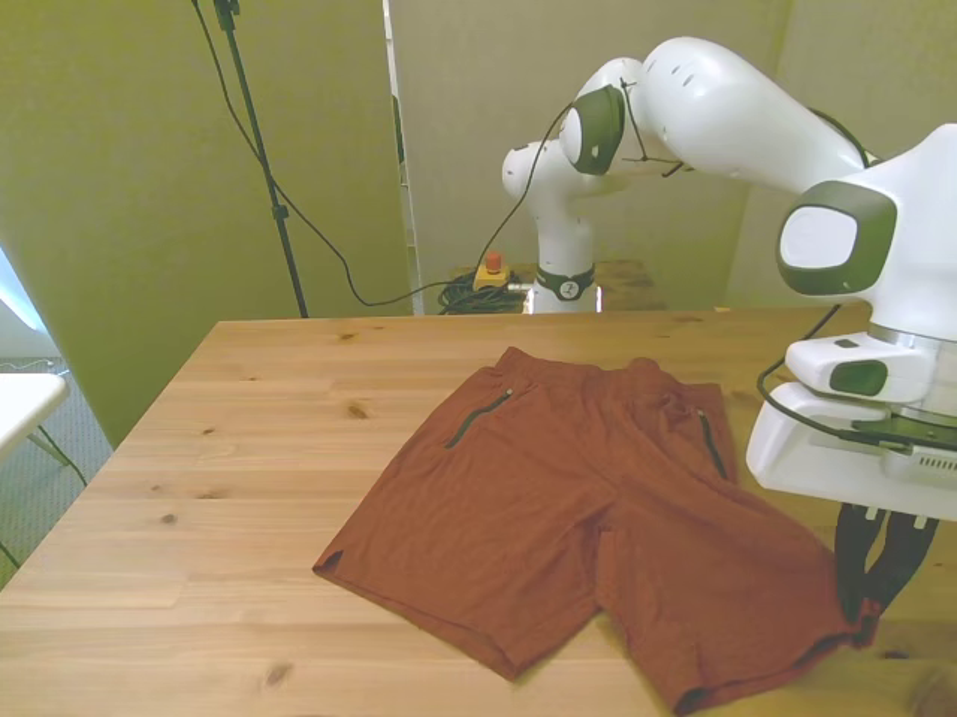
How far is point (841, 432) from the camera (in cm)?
40.0
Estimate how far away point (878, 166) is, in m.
0.410
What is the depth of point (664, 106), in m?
0.617
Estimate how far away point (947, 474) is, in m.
0.389
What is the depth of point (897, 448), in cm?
39.4
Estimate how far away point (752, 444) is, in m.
0.435
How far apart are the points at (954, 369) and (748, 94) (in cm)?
32.8
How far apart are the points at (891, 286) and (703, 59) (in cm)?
33.1
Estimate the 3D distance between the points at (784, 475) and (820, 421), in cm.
4.4
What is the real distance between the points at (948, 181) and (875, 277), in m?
0.068
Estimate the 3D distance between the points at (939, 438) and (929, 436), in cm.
0.6
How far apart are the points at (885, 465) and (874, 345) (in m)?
0.082
